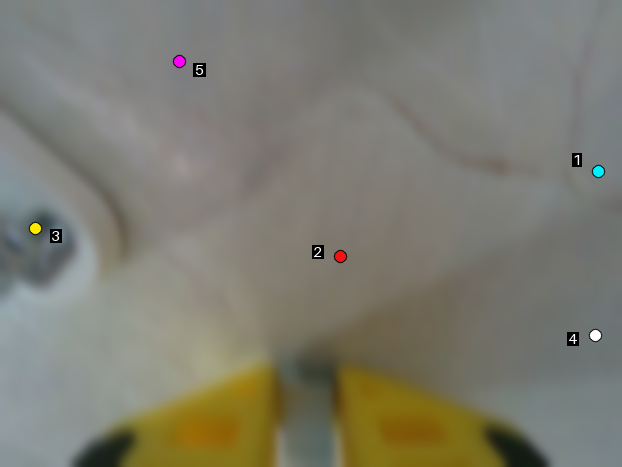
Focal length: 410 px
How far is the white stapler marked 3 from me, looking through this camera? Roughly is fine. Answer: 69 mm
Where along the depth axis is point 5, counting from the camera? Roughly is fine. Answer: 61 mm
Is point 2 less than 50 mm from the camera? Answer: no
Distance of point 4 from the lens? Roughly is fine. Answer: 77 mm
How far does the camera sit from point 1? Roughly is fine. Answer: 62 mm
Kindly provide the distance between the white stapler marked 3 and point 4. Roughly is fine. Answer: 103 mm
